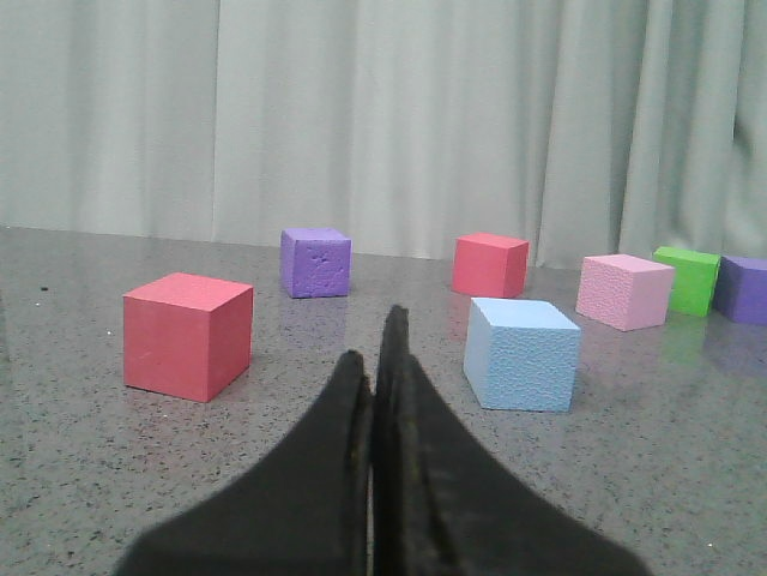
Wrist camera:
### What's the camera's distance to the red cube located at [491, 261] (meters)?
0.625

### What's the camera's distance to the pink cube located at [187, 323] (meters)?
0.359

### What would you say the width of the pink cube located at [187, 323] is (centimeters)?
7.9

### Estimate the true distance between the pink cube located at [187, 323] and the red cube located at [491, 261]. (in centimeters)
35.7

